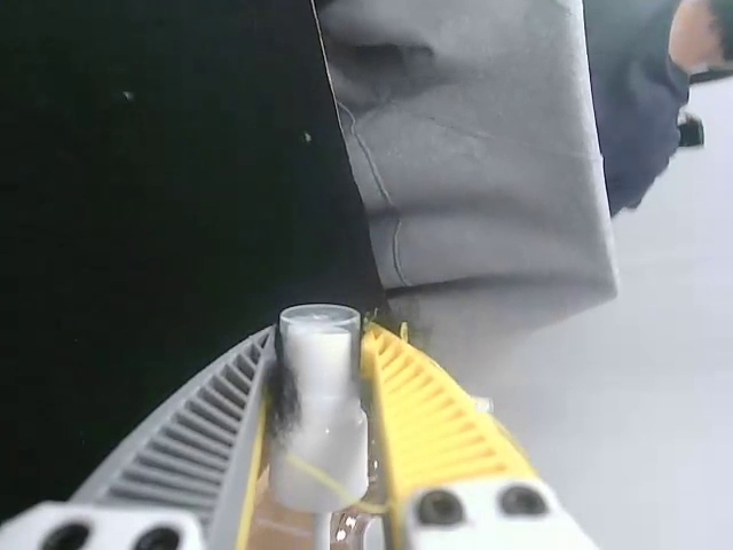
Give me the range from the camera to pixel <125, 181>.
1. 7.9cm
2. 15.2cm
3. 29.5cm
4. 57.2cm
3.
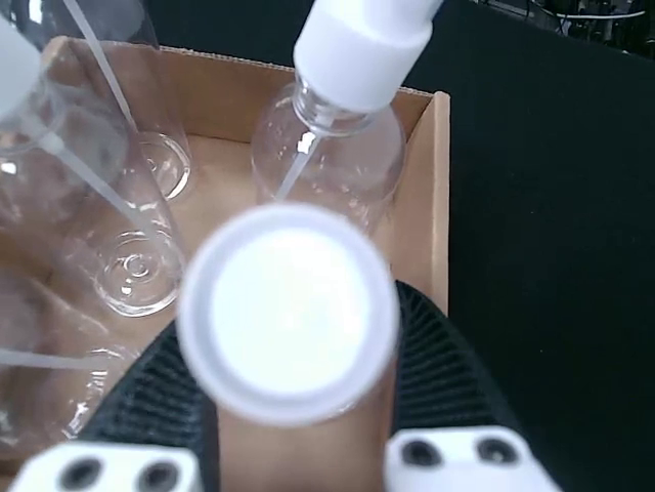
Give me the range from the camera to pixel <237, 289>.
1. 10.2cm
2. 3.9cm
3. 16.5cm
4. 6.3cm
1.
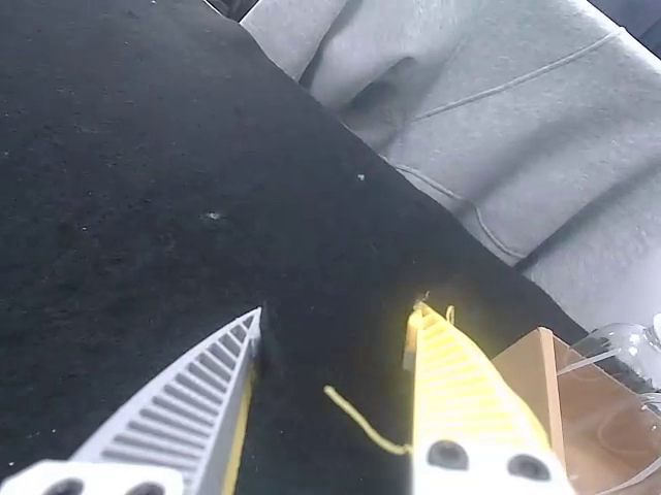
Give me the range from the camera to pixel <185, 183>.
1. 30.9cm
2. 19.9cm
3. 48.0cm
1.
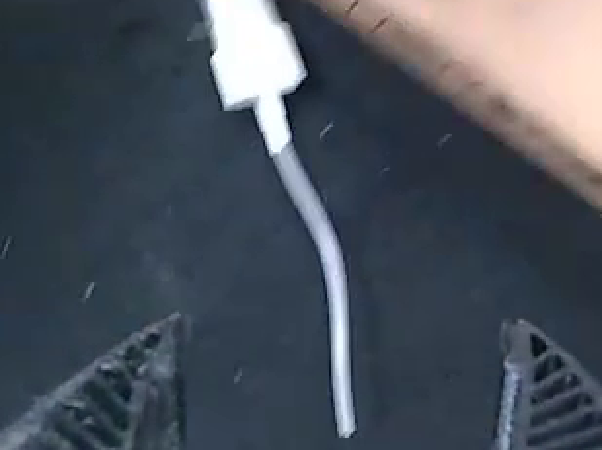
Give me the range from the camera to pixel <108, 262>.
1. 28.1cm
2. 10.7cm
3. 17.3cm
1.
